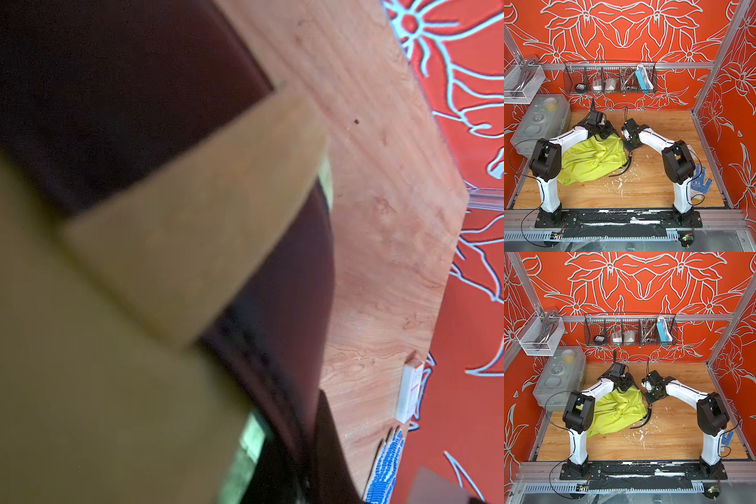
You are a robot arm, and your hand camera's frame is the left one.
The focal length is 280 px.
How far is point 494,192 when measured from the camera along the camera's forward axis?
54.4 centimetres

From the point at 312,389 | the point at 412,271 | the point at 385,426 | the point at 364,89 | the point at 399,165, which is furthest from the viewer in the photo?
the point at 385,426

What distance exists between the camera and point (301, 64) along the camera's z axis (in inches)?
8.08

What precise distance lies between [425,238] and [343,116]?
0.286 metres

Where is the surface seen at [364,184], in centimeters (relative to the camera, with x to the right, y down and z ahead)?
(12.3, -6.9, 28.7)

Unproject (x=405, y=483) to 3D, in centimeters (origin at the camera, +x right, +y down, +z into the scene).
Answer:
(33.9, 47.9, 58.7)

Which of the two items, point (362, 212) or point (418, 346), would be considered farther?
point (418, 346)

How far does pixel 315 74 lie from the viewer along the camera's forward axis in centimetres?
21.6

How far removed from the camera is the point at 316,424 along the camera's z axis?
76 millimetres

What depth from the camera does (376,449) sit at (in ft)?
1.456

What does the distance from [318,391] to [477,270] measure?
0.678 meters

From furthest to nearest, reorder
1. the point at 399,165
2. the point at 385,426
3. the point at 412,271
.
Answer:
the point at 385,426 → the point at 412,271 → the point at 399,165

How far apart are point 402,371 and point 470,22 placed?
46.9 centimetres

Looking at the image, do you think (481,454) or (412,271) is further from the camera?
(481,454)

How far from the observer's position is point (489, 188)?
21.35 inches

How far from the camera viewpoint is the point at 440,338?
58.9 cm

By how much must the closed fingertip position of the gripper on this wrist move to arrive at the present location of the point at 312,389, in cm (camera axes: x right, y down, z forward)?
(0.2, -1.1, -1.4)

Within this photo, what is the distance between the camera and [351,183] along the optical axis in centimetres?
27.1

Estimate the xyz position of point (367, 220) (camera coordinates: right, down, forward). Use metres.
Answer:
(0.133, -0.034, 0.303)

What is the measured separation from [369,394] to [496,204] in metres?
0.499

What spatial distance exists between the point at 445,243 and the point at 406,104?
1.001 ft

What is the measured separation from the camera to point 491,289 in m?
0.535

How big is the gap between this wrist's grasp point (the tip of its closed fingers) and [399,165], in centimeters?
32.3

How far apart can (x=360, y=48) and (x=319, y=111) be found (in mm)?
78

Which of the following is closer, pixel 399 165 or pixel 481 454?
pixel 399 165

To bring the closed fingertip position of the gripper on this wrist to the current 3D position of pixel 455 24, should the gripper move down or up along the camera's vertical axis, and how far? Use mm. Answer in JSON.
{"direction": "up", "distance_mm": 276}
